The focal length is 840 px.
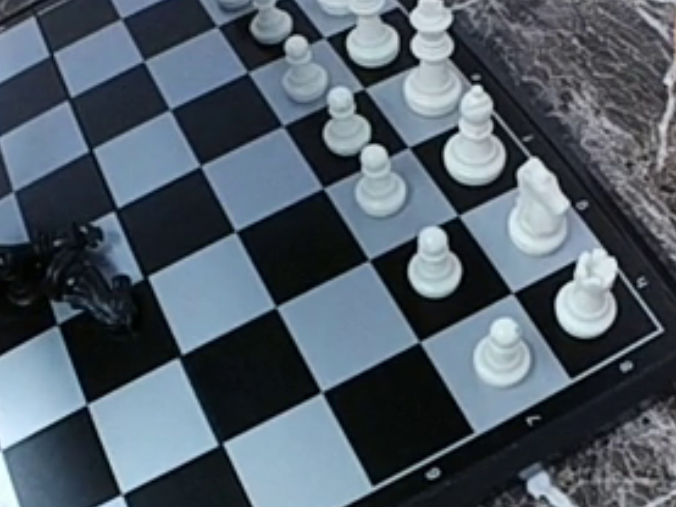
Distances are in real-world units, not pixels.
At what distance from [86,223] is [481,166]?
0.133 m

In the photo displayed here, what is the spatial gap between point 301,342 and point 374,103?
0.304 ft

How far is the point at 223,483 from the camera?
0.736 ft

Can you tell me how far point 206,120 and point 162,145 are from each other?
18 millimetres

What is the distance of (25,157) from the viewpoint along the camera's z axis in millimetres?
300

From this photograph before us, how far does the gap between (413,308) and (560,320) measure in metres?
0.043

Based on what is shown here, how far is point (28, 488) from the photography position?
0.757ft

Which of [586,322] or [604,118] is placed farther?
[604,118]

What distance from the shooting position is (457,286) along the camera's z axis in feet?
0.800

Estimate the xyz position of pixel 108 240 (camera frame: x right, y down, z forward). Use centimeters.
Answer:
(-7.6, -0.5, 27.3)

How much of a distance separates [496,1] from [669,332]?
0.165 m

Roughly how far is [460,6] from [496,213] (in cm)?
11.6

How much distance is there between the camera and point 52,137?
30.3 cm

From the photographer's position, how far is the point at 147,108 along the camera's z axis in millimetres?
302

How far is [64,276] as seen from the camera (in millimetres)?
249

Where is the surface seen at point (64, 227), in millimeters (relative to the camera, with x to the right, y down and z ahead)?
(-90, -10, 268)

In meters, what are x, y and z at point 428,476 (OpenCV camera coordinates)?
(0.025, 0.060, 0.219)

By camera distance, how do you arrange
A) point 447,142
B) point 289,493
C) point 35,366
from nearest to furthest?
point 289,493
point 35,366
point 447,142

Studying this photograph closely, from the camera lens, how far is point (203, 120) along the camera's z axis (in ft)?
0.968

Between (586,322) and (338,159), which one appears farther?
(338,159)

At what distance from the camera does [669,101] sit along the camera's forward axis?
296 mm

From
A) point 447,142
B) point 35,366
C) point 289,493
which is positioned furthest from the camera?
point 447,142

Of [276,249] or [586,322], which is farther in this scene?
[276,249]
